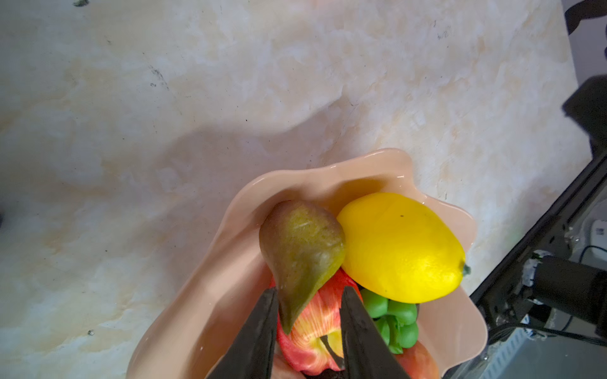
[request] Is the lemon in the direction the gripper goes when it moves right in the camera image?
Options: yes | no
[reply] yes
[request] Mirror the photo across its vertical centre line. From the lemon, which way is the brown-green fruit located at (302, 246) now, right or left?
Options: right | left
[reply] right
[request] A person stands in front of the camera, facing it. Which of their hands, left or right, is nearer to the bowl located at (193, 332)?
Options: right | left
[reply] right
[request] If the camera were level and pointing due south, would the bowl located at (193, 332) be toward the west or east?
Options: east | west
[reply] east
